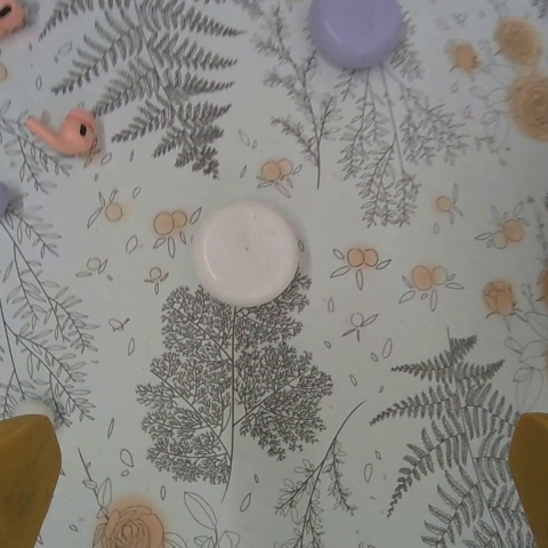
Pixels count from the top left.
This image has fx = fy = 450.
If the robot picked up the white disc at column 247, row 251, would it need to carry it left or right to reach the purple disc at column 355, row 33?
Right.
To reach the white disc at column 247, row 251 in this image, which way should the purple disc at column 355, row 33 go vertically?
Down.
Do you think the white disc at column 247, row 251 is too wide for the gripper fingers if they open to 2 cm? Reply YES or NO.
YES.
